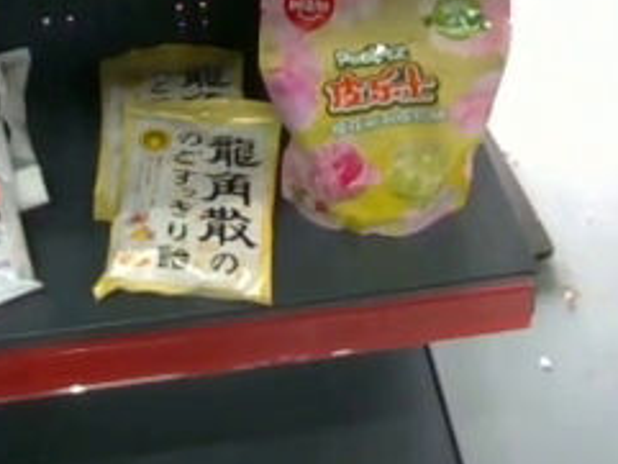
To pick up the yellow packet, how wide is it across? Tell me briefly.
About 121 millimeters across.

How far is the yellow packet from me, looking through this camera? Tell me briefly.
Estimated at 691 millimeters.

